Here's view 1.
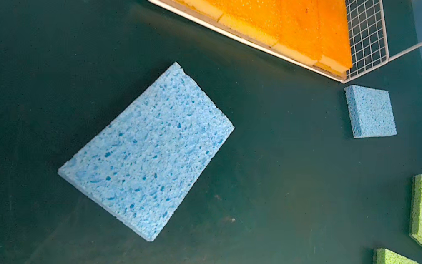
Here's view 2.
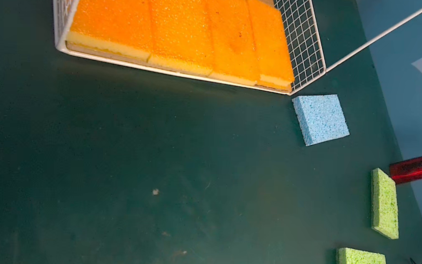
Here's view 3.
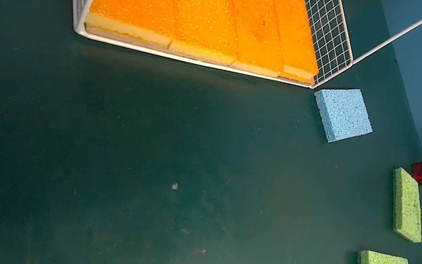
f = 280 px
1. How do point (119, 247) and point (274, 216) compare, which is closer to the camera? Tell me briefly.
Point (119, 247), it seems.
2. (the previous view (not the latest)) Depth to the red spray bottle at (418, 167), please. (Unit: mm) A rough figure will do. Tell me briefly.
Around 510 mm.
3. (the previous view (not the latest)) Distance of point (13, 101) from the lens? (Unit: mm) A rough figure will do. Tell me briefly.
Roughly 262 mm.
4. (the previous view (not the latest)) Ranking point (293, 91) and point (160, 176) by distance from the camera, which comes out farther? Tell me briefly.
It's point (293, 91).
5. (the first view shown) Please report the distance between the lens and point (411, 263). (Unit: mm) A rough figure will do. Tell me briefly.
That's 367 mm.
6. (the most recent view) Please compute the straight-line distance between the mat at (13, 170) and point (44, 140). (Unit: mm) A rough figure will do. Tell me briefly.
Best guess: 26 mm.
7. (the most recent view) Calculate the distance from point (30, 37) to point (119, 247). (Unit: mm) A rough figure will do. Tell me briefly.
They're about 163 mm apart.
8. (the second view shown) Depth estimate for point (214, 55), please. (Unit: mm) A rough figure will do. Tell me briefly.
That's 337 mm.
